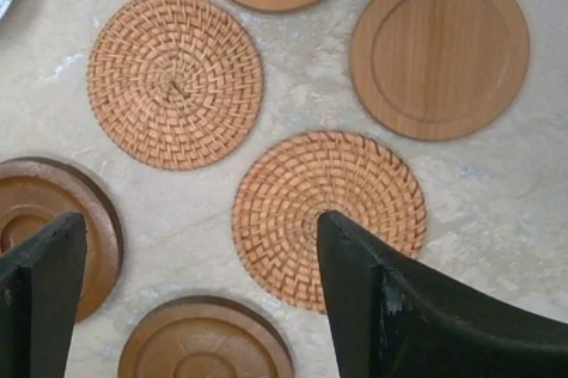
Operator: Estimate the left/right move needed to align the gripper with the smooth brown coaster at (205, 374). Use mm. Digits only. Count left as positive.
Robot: -2
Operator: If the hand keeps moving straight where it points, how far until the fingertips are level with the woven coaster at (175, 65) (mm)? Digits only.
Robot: 152
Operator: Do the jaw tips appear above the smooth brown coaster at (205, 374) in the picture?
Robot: yes
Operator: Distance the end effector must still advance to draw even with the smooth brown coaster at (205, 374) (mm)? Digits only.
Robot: 30
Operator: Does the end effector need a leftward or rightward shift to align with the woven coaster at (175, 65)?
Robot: left
